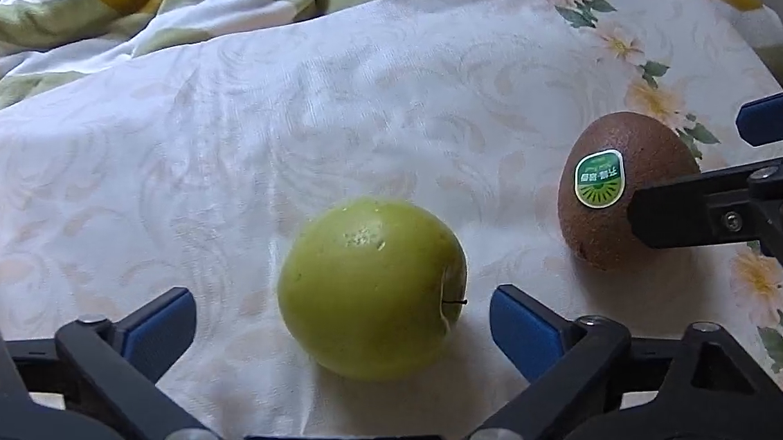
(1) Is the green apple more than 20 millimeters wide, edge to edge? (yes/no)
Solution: yes
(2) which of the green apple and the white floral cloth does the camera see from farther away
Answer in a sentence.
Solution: The white floral cloth is further.
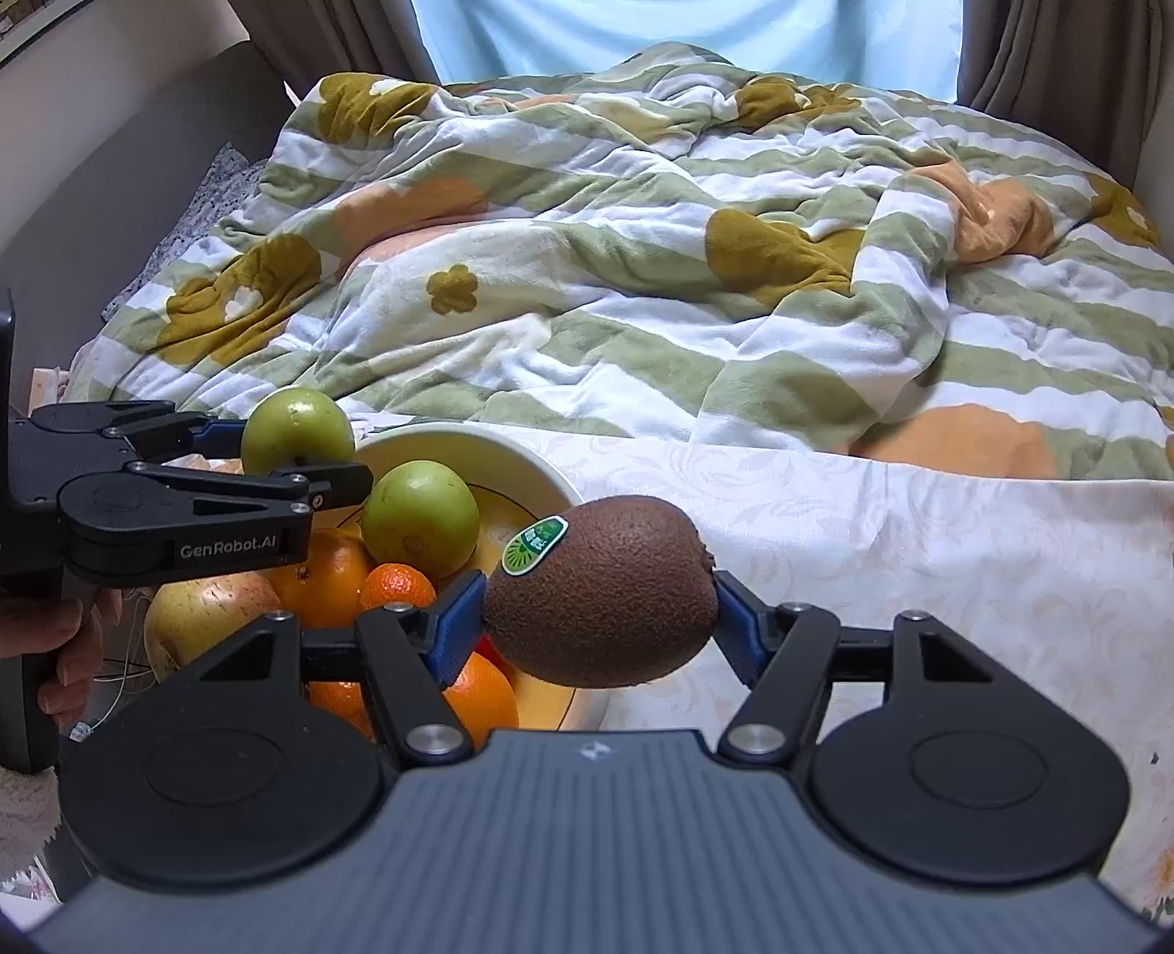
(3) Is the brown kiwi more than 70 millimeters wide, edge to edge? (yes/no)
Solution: no
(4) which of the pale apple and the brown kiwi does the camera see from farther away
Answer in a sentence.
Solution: The pale apple is further.
